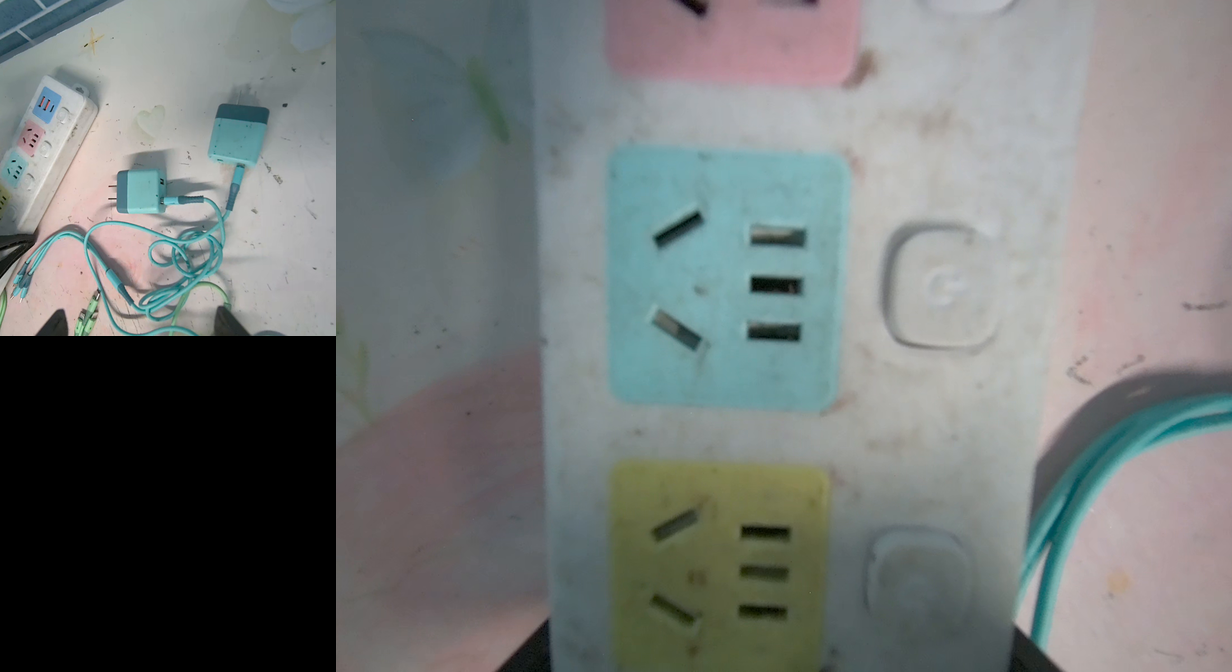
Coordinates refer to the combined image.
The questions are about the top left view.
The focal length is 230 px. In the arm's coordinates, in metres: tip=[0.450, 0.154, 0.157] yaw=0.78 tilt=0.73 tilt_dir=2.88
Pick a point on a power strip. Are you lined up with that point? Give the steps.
Power strip: at (69, 143)
Spot straight below the gripper: (193, 266)
Error right in the picture ≈ -0.132 m
Error up in the picture ≈ 0.125 m
Picture right, in the arm's axes = (cos(yaw), sin(yaw)) = (cos(0.78), sin(0.78)) = (0.711, 0.703)
Picture up, in the arm's axes = (-sin(yaw), cos(yaw)) = (-0.703, 0.711)
Move = error right × picture right + error up × picture up = -0.132 × (0.711, 0.703) + 0.125 × (-0.703, 0.711) = (-0.182, -0.004) m
Goal = tip + move = (0.450, 0.154) + (-0.182, -0.004) = (0.268, 0.150) m
Length of the move = √((-0.182)² + (-0.004)²) = 0.182 m
Lined up (within 0.02 m)? 0.182 ≥ 0.02, so no
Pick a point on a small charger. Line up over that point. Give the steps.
Small charger: at (139, 191)
Spot straight below the gripper: (193, 266)
Error right in the picture ≈ -0.044 m
Error up in the picture ≈ 0.066 m
Picture right, in the arm's axes = (cos(yaw), sin(yaw)) = (cos(0.78), sin(0.78)) = (0.711, 0.703)
Picture up, in the arm's axes = (-sin(yaw), cos(yaw)) = (-0.703, 0.711)
Move = error right × picture right + error up × picture up = -0.044 × (0.711, 0.703) + 0.066 × (-0.703, 0.711) = (-0.078, 0.016) m
Goal = tip + move = (0.450, 0.154) + (-0.078, 0.016) = (0.372, 0.170) m
Length of the move = √((-0.078)² + 0.016²) = 0.080 m
Lined up before the move (within 0.02 m)? 0.080 ≥ 0.02, so no
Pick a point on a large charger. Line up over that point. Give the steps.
Large charger: at (238, 139)
Spot straight below the gripper: (193, 266)
Error right in the picture ≈ 0.047 m
Error up in the picture ≈ 0.101 m
Picture right, in the arm's axes = (cos(yaw), sin(yaw)) = (cos(0.78), sin(0.78)) = (0.711, 0.703)
Picture up, in the arm's axes = (-sin(yaw), cos(yaw)) = (-0.703, 0.711)
Move = error right × picture right + error up × picture up = 0.047 × (0.711, 0.703) + 0.101 × (-0.703, 0.711) = (-0.038, 0.105) m
Goal = tip + move = (0.450, 0.154) + (-0.038, 0.105) = (0.412, 0.259) m
Length of the move = √((-0.038)² + 0.105²) = 0.112 m
Lined up before the move (within 0.02 m)? 0.112 ≥ 0.02, so no
